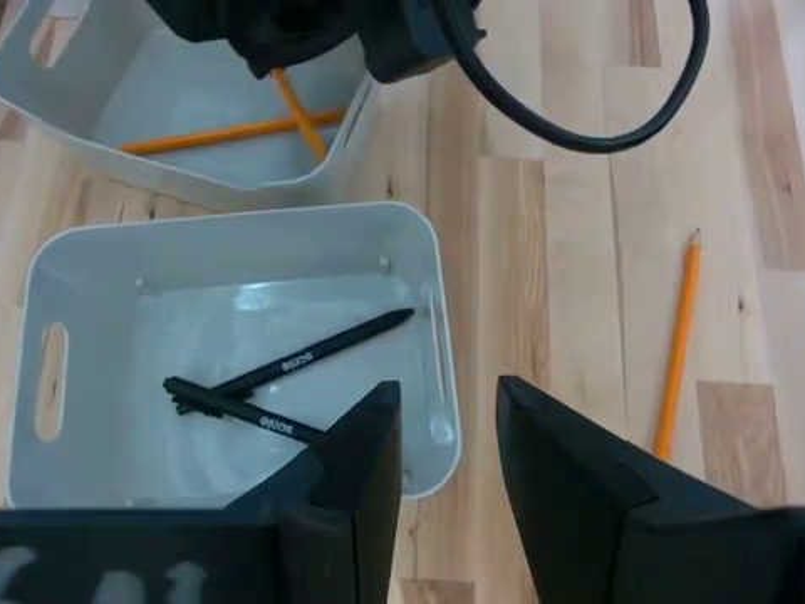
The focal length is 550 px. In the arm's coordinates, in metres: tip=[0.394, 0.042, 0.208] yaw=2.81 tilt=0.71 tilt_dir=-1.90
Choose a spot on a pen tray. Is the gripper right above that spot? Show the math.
Pen tray: pixel (66, 319)
Where the gripper would land: (418, 463)
Gap right in the picture ≈ -0.177 m
Gap up in the picture ≈ 0.070 m
Picture right, in the arm's axes = (cos(yaw), sin(yaw)) = (cos(2.81), sin(2.81)) = (-0.946, 0.326)
Picture up, in the arm's axes = (-sin(yaw), cos(yaw)) = (-0.326, -0.946)
Move = gap right × picture right + gap up × picture up = -0.177 × (-0.946, 0.326) + 0.070 × (-0.326, -0.946) = (0.145, -0.124) m
Target = tip + move = (0.394, 0.042) + (0.145, -0.124) = (0.539, -0.082) m
Length of the move = √(0.145² + (-0.124)²) = 0.191 m
Lined up (within 0.02 m)? 0.191 ≥ 0.02, so no
